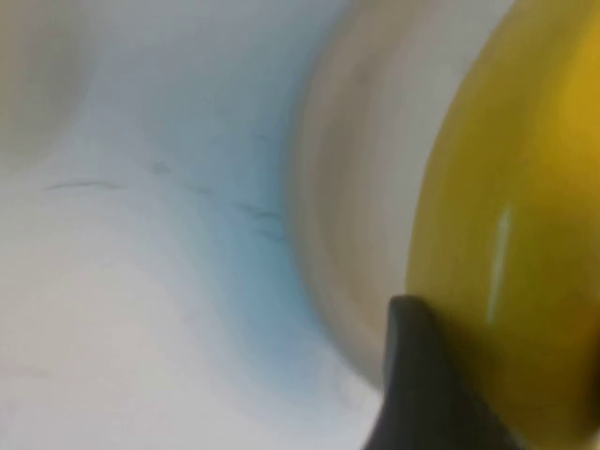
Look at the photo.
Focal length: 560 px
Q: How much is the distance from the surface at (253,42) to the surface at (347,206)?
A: 7.8 centimetres.
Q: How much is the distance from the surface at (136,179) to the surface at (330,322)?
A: 9.7 centimetres.
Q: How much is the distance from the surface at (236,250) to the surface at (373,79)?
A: 9.2 centimetres.
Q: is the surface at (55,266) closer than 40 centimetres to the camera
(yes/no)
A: Yes.
